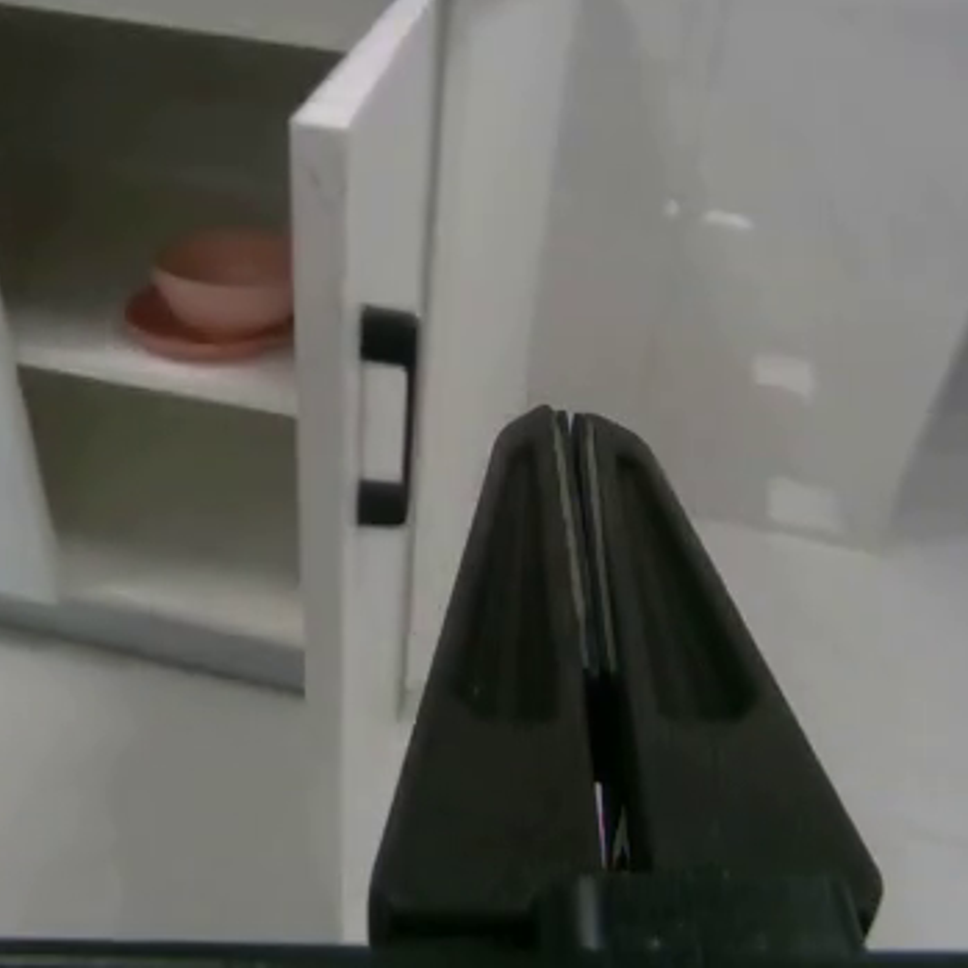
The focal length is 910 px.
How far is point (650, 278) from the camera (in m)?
1.22
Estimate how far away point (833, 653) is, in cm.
117.8
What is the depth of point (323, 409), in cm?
33.2
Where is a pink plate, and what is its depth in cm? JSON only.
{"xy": [156, 328], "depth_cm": 82.4}
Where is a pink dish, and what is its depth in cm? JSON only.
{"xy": [248, 292], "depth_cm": 79.3}
